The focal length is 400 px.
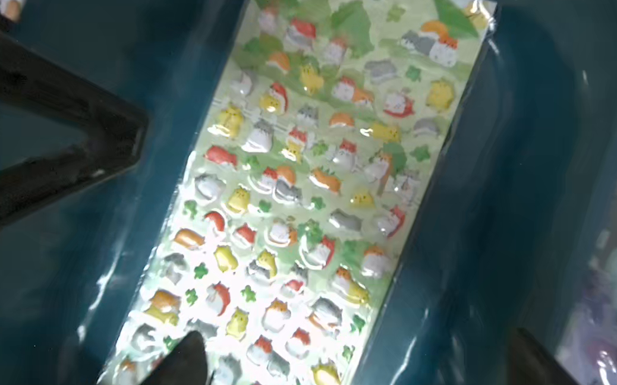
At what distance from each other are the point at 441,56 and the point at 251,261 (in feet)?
0.354

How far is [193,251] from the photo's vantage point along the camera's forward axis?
17.9cm

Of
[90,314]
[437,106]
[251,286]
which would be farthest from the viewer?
[90,314]

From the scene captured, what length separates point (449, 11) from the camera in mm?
140

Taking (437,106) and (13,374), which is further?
(13,374)

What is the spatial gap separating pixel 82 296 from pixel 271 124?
0.357 feet

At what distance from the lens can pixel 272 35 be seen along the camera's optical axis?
0.158 m

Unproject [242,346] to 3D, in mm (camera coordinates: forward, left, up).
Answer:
(177, 25, -56)

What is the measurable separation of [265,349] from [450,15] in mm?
144

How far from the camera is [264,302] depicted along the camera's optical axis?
0.568ft

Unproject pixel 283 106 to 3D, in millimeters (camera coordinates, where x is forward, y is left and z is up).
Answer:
(162, 10, 33)

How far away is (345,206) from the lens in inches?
6.31

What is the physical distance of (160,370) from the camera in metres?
0.090

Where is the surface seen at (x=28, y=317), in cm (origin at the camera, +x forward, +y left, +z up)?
(18.1, 10.7, -4.3)

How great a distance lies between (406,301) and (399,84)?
8.0 cm

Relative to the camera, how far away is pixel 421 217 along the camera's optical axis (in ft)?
0.509

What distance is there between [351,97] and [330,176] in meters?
0.031

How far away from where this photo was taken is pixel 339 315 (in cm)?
16.6

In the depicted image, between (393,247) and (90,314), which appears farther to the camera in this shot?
(90,314)

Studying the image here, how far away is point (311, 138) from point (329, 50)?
33 millimetres

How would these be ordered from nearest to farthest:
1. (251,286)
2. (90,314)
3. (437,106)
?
(437,106), (251,286), (90,314)

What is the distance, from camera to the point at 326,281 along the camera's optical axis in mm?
166
